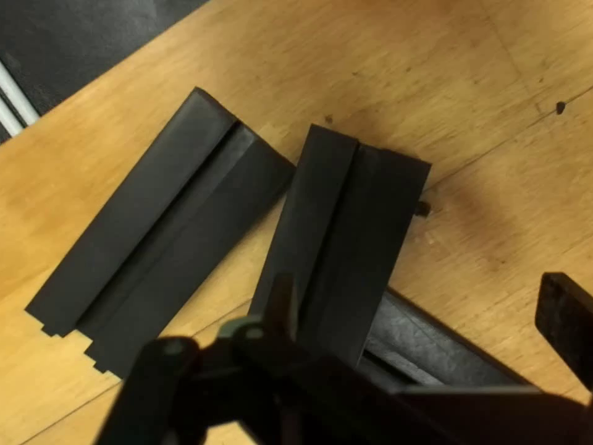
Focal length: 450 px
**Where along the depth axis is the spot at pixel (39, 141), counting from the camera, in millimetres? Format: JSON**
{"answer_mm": 250}

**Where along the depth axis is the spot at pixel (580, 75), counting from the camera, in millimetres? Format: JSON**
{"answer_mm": 225}

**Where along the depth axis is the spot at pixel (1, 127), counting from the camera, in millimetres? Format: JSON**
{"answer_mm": 1105}

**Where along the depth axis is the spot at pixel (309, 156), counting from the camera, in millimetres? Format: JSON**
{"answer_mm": 222}

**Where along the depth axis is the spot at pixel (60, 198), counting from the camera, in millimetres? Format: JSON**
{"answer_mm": 254}

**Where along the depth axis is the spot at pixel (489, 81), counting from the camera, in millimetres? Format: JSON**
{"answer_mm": 229}

